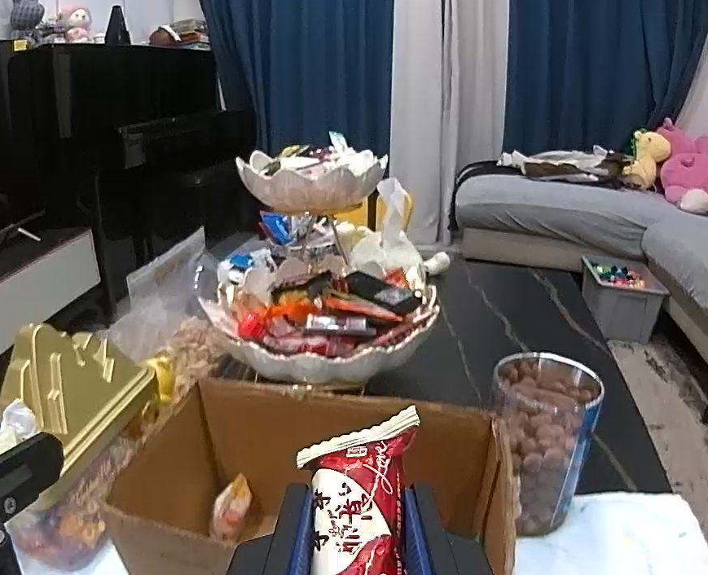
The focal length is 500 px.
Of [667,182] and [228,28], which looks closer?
[667,182]

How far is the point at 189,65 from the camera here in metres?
2.400

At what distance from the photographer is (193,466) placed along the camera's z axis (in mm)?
364

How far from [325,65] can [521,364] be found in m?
2.371

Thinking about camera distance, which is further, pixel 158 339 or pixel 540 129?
pixel 540 129

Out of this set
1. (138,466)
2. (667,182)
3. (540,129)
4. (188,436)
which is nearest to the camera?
(138,466)

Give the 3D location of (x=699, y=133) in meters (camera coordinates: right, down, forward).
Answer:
(1.912, -0.950, 2.253)

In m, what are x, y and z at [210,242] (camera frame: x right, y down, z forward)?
(-0.657, -0.219, 2.256)

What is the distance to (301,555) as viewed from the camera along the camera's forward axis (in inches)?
3.30

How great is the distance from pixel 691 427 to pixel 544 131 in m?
1.782

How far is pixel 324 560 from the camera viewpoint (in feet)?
0.302

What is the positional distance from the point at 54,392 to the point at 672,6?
3.038 meters

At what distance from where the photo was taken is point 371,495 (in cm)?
10.3

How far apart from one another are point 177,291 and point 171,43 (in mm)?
2237

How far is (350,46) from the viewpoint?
2.392m

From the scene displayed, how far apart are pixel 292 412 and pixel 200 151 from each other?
6.627ft

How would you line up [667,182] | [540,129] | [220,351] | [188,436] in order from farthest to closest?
1. [540,129]
2. [667,182]
3. [220,351]
4. [188,436]

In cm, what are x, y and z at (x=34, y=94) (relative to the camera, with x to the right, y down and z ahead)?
(-116.4, -76.1, 149.5)

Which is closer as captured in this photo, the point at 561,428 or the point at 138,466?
the point at 138,466

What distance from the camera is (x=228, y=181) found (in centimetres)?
232.4

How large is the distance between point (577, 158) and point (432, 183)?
2.479 ft

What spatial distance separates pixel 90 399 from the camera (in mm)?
400

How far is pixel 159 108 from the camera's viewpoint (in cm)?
223.0
